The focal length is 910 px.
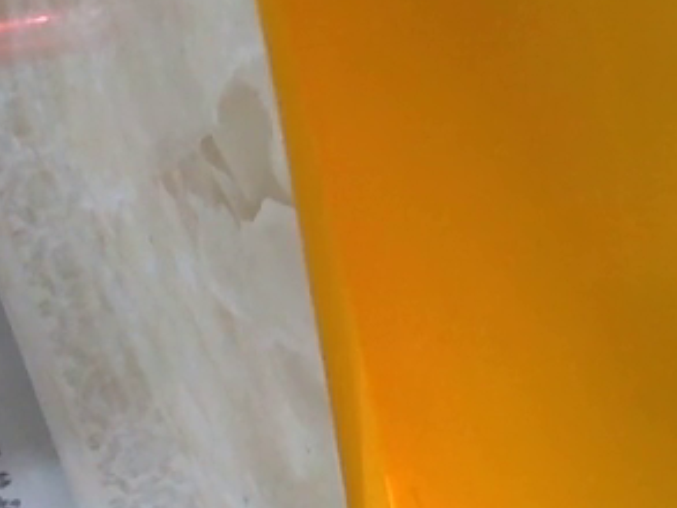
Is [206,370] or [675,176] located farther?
[206,370]

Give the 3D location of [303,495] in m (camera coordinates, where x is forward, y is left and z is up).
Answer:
(0.227, 0.009, -0.061)

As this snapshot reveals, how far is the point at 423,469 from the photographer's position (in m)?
0.150

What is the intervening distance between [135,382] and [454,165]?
266mm

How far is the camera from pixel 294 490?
23.2cm

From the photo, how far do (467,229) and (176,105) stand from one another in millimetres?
112

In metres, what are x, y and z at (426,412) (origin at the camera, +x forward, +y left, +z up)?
(0.144, -0.014, -0.025)

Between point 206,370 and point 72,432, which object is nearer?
point 206,370

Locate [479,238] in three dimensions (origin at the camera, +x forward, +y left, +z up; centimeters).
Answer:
(12.0, -1.9, 0.2)

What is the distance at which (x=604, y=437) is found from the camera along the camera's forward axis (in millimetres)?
111

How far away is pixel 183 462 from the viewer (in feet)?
1.096

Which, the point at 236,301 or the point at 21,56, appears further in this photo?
the point at 21,56

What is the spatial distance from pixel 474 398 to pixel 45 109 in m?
0.250

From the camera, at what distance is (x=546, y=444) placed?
0.398 ft

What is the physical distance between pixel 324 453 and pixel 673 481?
4.39 inches

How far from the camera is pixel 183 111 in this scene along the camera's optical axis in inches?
8.36

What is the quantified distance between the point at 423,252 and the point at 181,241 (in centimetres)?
12.6

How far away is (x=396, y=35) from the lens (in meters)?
0.122

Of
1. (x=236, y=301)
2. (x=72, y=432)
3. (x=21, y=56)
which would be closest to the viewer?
(x=236, y=301)

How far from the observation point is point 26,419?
718 mm

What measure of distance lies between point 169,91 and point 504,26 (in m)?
0.126

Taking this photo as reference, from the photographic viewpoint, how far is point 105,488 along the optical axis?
527 mm

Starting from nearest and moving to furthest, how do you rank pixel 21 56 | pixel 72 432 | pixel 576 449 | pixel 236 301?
pixel 576 449 → pixel 236 301 → pixel 21 56 → pixel 72 432
